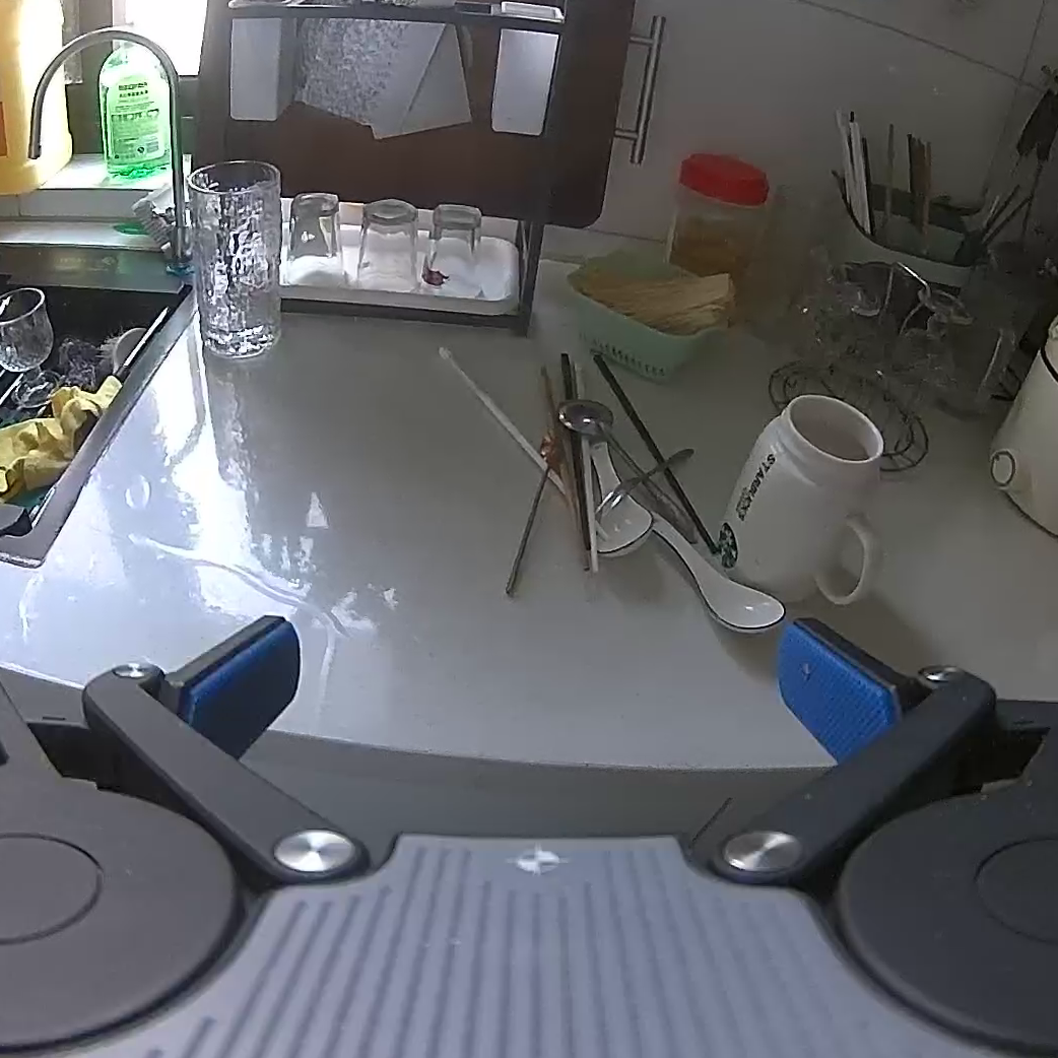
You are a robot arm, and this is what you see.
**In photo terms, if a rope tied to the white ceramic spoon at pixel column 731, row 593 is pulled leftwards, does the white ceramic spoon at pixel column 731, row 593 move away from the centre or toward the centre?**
toward the centre

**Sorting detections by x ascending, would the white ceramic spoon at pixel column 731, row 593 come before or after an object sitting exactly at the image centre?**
after

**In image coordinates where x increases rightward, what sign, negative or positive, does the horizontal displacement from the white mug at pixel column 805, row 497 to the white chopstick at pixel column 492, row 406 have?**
negative

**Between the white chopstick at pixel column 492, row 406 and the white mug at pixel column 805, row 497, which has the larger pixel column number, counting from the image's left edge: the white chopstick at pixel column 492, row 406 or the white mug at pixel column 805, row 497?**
the white mug

